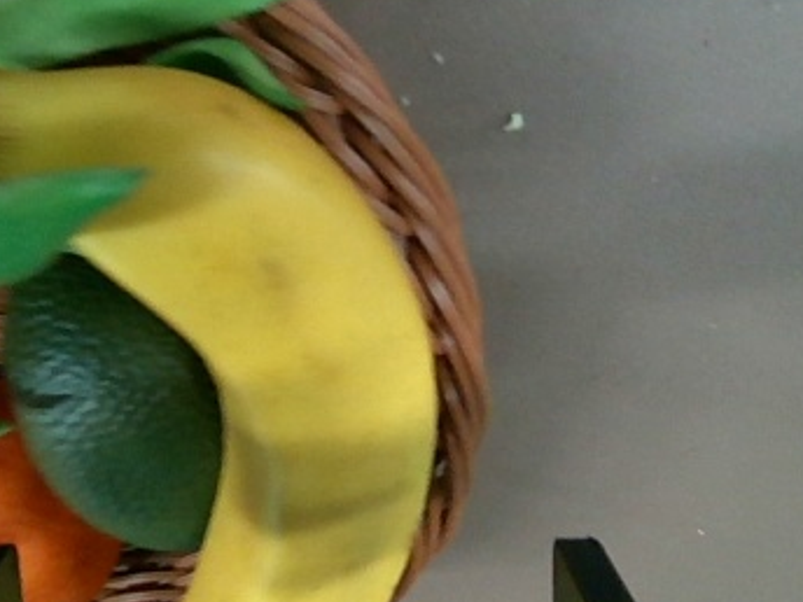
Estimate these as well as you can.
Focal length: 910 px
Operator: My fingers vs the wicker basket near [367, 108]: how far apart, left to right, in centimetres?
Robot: right: 1.4 centimetres
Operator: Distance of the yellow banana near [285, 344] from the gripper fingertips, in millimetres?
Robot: 48 millimetres
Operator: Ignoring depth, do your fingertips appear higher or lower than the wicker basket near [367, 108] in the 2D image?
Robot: lower
